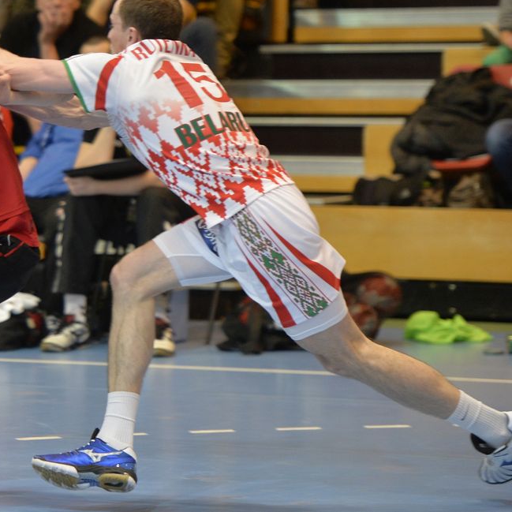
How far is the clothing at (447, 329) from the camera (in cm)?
1325.0
